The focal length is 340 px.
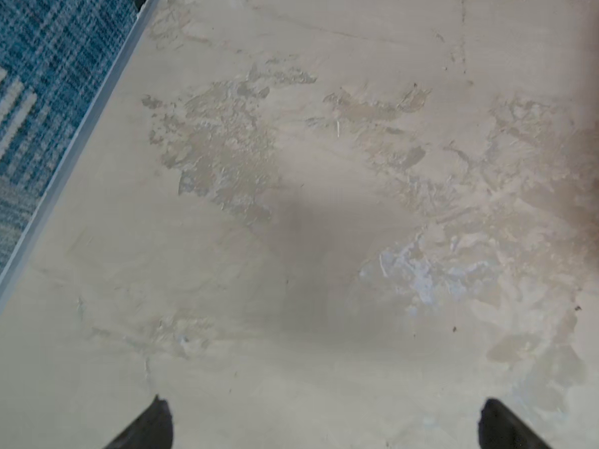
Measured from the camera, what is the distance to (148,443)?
3.42 inches

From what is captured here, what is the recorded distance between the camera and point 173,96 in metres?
0.27

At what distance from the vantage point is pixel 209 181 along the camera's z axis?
23.9 centimetres

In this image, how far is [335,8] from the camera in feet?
0.89

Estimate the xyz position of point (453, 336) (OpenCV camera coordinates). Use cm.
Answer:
(8.5, 5.8, 18.1)

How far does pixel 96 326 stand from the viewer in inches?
8.68

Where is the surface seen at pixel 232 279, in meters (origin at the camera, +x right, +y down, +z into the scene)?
(-0.041, 0.032, 0.214)

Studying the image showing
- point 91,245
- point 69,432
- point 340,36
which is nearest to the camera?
point 69,432

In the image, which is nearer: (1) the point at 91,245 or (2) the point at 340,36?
(1) the point at 91,245

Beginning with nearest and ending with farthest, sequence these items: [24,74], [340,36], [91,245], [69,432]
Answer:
[69,432] < [91,245] < [340,36] < [24,74]

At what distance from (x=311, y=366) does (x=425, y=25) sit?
242 mm

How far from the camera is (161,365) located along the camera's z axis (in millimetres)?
205

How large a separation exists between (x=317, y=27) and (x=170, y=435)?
26.8cm

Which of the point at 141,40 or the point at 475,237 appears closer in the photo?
the point at 475,237

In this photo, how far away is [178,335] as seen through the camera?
20.9 cm

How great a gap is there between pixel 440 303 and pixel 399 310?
24 millimetres

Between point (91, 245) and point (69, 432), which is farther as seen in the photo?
point (91, 245)

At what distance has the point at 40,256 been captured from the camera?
24.3 centimetres

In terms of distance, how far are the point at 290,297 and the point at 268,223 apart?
47 millimetres

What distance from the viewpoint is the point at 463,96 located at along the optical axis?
0.740 feet

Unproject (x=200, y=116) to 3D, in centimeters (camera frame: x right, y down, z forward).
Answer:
(-7.3, -7.6, 25.8)

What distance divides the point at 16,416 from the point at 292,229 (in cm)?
18.9

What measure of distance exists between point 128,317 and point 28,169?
0.18m
